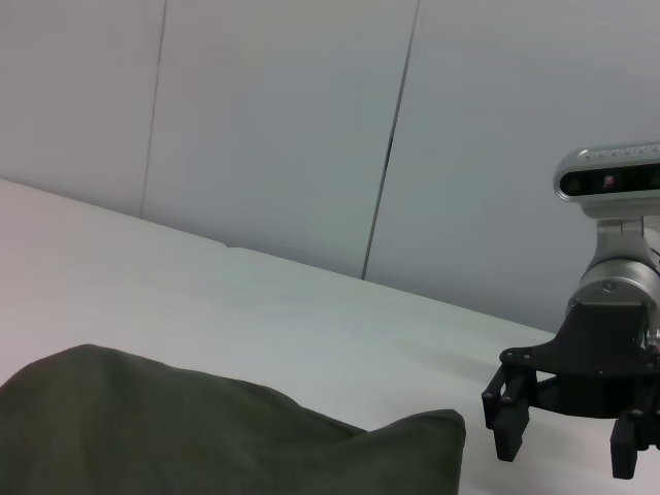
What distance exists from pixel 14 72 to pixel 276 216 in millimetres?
505

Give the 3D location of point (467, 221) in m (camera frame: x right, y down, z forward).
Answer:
(0.193, -0.041, 0.842)

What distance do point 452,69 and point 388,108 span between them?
9.6cm

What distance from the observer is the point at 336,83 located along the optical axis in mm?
869

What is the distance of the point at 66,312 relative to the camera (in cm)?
57.1

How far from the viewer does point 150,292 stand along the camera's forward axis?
66.5 centimetres

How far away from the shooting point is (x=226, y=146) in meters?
0.939

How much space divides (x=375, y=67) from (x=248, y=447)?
24.65 inches

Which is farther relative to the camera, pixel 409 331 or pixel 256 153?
pixel 256 153

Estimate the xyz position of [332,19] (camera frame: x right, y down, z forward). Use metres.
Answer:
(0.013, -0.316, 0.858)

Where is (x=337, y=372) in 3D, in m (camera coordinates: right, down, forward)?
(0.013, 0.106, 0.547)

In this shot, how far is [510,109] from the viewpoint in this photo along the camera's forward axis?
2.633 ft

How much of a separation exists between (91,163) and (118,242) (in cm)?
24.7

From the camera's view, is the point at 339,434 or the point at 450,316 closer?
the point at 339,434

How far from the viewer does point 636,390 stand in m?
0.355

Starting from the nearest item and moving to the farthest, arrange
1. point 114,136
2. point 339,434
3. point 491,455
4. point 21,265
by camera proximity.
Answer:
point 339,434 < point 491,455 < point 21,265 < point 114,136

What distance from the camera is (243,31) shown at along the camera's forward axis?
0.902 m

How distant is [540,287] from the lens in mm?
827

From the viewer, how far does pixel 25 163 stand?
106.1 centimetres

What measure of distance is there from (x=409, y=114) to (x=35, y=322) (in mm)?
531

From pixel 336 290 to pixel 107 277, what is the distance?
27.8 centimetres

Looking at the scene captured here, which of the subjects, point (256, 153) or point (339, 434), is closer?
point (339, 434)

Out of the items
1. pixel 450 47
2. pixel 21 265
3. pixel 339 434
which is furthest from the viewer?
pixel 450 47
